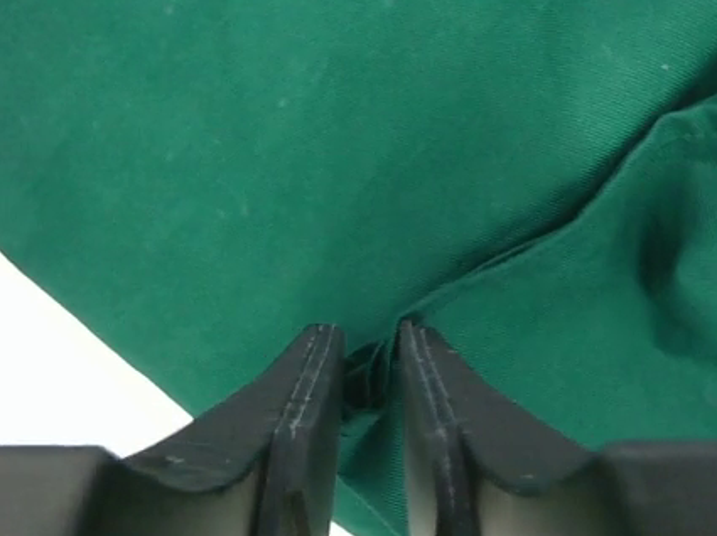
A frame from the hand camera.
Question: How much more remote from the camera is the spot at pixel (x=145, y=307) than the spot at pixel (x=658, y=223)? Tell me briefly.
Answer: Approximately 1.8 in.

Question: Is the spot at pixel (x=250, y=366) farther from the camera than the spot at pixel (x=596, y=235), or is it the other way around? Answer in a sentence.
Answer: My answer is the spot at pixel (x=250, y=366).

Question: distance camera the spot at pixel (x=289, y=251)
Tell me briefly.
Answer: About 7.2 in from the camera.

Question: Tell me the distance between the spot at pixel (x=145, y=307) and the spot at pixel (x=596, y=235). Tell me briefly.
Answer: Around 5.1 in, point to point.

